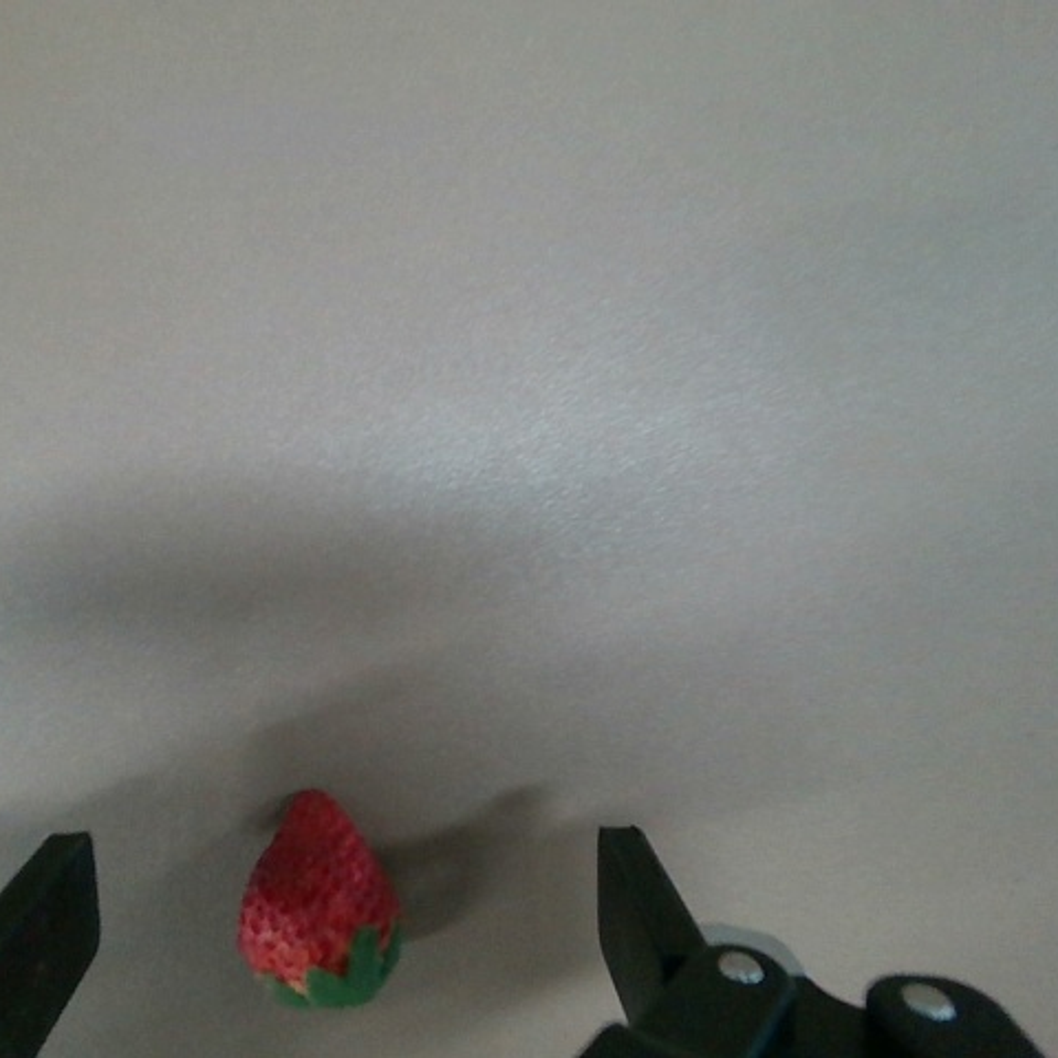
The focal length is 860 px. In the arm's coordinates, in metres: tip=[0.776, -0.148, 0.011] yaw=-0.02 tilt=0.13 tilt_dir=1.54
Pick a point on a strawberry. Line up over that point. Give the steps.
Strawberry: at (318, 924)
Where the gripper would land: (348, 839)
Error right in the image ≈ -0.006 m
Error up in the image ≈ -0.013 m
Image right, in the arm's axes = (cos(yaw), sin(yaw)) = (cos(-0.02), sin(-0.02)) = (1.000, -0.020)
Image up, in the arm's axes = (-sin(yaw), cos(yaw)) = (0.020, 1.000)
Move = error right * image right + error up * image up = -0.006 * (1.000, -0.020) + (-0.013) * (0.020, 1.000) = (-0.006, -0.013) m
Target = tip + move = (0.776, -0.148) + (-0.006, -0.013) = (0.770, -0.161) m
Length of the move = sqrt((-0.006)^2 + (-0.013)^2) = 0.014 m
Lined up before the move (within 0.02 m)? 0.014 < 0.02, so yes
